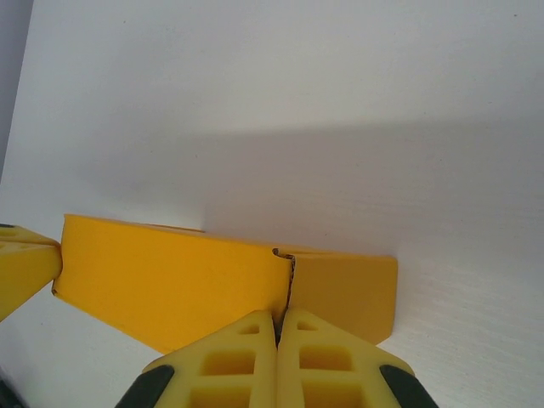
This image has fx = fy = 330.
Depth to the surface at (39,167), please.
roughly 47.5 centimeters
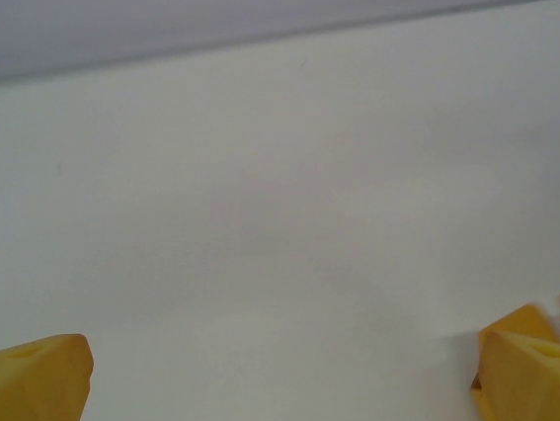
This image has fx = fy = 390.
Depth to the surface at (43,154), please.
roughly 39.6 centimeters
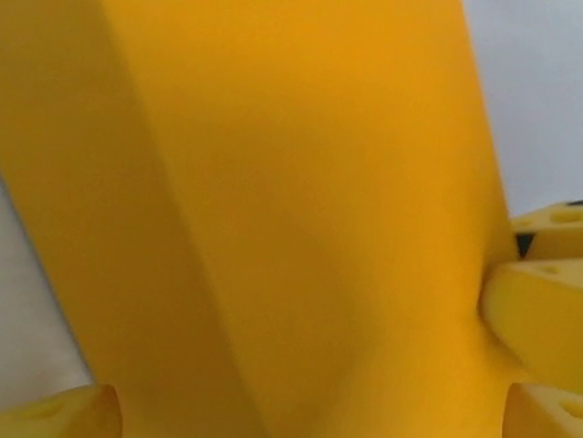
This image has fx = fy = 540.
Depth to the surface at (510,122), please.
roughly 26.2 centimeters
